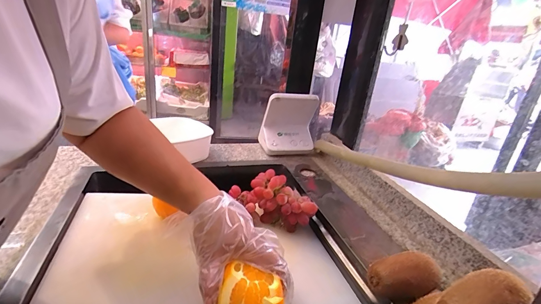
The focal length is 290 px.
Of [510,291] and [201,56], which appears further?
[201,56]

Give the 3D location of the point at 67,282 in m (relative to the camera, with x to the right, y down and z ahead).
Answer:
(-0.221, 0.142, 0.314)

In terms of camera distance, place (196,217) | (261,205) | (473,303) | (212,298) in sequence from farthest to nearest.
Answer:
(261,205) → (196,217) → (212,298) → (473,303)

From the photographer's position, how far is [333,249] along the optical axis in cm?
42.2

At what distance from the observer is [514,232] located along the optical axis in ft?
1.10

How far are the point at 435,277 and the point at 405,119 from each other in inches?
99.28

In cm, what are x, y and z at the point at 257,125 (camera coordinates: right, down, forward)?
(-12.3, -26.5, 285.3)

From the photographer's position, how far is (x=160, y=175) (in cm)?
33.0

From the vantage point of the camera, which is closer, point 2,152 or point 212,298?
point 2,152

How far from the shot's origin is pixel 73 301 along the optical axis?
0.966 feet

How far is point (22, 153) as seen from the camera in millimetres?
205

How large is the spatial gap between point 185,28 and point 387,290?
2.82 meters

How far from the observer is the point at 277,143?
0.65 m

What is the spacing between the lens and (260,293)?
0.912 ft

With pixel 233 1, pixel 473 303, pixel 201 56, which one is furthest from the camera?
pixel 201 56

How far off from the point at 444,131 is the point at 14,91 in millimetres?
2918

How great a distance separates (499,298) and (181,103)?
2796 mm

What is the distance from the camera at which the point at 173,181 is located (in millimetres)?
325

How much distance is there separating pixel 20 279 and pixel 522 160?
550mm

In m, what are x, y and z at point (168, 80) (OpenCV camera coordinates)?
(-0.970, -0.679, 2.746)

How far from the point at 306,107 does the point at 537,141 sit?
412 mm

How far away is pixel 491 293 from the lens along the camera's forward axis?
216mm
